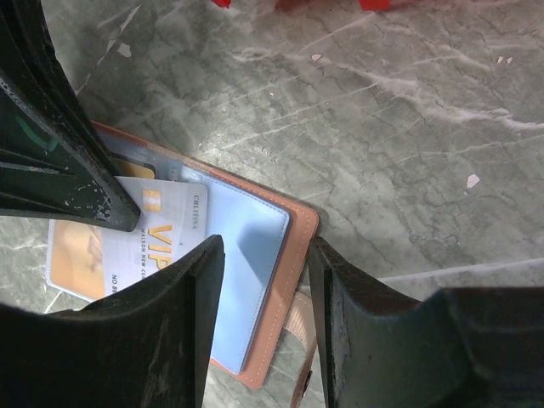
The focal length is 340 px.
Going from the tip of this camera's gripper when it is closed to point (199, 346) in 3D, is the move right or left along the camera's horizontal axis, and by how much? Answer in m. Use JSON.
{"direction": "left", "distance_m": 0.023}

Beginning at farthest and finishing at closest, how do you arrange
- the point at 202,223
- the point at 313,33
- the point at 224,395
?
the point at 224,395, the point at 202,223, the point at 313,33

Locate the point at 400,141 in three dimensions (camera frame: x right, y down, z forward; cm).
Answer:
(4.9, -2.4, 13.2)

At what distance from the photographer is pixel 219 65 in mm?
157

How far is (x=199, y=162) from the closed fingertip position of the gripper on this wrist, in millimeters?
55

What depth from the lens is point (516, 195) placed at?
0.121 m

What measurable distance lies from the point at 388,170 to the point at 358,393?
8.7 centimetres

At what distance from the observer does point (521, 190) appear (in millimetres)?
120

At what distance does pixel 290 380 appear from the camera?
0.559ft

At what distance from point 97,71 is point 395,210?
17.5 cm

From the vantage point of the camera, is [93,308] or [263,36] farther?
[263,36]

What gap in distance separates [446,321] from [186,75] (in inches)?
6.32

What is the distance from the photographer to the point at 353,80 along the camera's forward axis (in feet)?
0.444

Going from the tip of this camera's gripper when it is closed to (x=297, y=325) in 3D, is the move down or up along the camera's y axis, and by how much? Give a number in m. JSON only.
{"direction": "down", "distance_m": 0.044}

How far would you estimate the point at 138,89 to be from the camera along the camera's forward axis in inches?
6.95

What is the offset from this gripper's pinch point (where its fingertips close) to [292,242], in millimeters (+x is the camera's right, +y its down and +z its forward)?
(10, 2, 3)

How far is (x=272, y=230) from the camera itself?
153 millimetres

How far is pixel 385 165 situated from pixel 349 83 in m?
0.036

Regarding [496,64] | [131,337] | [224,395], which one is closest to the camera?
[131,337]

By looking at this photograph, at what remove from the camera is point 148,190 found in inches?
6.31

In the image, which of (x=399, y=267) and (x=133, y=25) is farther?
(x=133, y=25)

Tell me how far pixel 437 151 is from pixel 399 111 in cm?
2.1

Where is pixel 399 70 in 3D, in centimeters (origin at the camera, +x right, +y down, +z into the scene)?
(4.7, -5.1, 12.8)

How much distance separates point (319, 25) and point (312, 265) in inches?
3.92

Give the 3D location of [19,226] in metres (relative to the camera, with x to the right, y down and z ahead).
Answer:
(-0.185, 0.018, 0.236)

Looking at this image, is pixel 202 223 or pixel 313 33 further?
pixel 202 223

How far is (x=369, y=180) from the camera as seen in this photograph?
0.139m
